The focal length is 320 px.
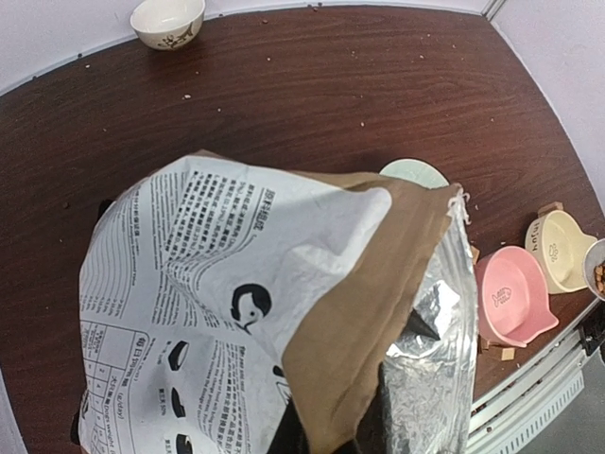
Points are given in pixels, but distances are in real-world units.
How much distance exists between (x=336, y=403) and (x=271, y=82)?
0.445 meters

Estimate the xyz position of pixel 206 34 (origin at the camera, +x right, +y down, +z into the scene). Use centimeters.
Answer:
(-17.3, -33.5, 43.8)

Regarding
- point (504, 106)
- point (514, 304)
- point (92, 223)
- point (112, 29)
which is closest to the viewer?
point (92, 223)

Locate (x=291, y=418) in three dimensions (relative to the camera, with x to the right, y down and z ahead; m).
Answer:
(-0.005, 0.045, 0.071)

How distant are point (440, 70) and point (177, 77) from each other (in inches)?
17.82

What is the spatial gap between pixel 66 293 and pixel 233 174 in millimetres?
308

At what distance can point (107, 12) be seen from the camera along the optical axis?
0.365 meters

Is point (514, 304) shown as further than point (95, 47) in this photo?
No

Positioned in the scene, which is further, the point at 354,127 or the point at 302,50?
the point at 302,50

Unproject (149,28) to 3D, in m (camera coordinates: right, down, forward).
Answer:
(-0.254, -0.327, 0.386)

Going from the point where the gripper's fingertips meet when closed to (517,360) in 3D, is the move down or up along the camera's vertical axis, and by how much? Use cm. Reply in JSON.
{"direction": "down", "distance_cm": 12.8}

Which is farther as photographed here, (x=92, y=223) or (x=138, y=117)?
(x=138, y=117)

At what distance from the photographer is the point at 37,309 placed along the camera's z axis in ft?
0.949

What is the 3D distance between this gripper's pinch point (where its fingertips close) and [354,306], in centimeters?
3.4

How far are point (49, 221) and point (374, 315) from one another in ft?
1.408

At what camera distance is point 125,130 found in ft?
1.217

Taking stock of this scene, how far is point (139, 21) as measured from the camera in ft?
1.196

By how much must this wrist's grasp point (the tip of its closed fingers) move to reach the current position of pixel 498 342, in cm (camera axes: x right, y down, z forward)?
(23.3, 8.0, 24.2)

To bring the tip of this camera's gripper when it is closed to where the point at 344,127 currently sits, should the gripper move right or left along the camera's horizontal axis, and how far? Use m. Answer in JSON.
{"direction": "right", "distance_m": 0.046}

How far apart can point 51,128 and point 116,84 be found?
12.3cm

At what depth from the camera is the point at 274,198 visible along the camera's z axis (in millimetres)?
152

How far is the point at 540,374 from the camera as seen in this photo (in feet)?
1.222

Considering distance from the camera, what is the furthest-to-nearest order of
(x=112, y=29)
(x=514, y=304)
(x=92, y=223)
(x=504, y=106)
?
(x=504, y=106), (x=112, y=29), (x=514, y=304), (x=92, y=223)

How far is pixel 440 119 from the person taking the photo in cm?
46.0

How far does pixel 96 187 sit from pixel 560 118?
903mm

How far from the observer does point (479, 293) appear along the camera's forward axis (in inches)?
13.09

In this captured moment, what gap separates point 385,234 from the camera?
11.9cm
